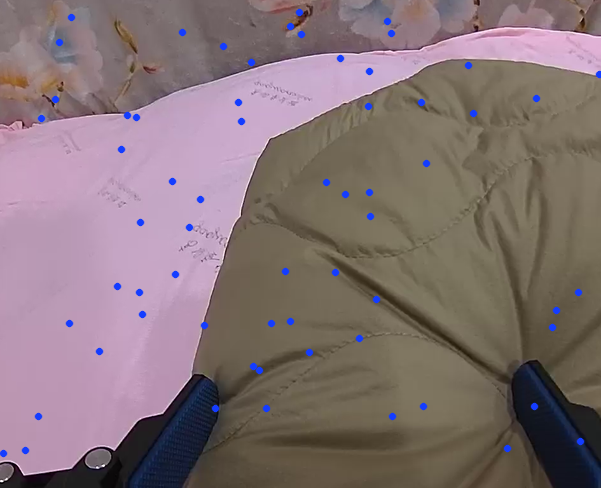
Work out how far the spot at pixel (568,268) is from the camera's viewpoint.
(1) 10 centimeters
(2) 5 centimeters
1
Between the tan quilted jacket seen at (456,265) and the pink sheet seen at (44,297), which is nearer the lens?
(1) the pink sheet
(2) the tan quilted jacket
2
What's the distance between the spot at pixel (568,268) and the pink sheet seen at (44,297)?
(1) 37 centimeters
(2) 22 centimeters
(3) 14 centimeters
1
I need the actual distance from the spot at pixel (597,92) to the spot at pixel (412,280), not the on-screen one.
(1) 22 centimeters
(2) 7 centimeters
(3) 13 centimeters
3
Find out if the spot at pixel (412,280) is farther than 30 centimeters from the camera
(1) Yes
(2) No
2
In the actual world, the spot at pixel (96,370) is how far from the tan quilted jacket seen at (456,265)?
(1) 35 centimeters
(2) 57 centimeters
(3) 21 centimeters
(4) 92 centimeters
3
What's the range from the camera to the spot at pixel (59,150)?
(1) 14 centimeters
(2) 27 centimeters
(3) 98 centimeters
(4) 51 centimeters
4
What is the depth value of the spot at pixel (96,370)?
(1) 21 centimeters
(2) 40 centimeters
1
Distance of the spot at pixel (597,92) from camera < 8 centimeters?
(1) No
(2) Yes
1
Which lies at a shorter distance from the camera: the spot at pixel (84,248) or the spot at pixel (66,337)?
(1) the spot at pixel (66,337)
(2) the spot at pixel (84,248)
1
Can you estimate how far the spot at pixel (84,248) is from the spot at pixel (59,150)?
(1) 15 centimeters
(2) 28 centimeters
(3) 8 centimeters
2
